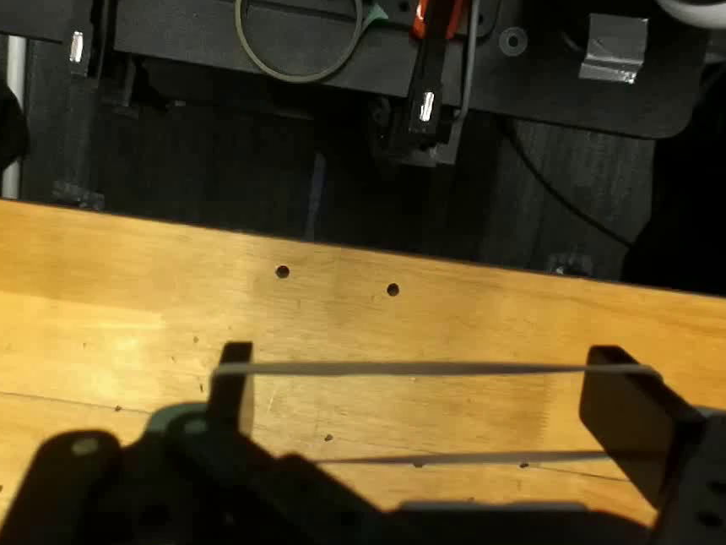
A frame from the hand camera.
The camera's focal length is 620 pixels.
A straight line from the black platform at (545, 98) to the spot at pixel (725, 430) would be 13.4 inches long.
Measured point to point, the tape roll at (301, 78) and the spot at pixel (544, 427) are 11.7 inches apart.
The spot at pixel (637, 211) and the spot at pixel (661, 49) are 36.5 inches apart.
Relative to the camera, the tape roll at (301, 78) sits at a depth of 16.1 inches.
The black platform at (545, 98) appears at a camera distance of 16.8 inches.
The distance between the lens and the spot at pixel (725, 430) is 4.8 inches.
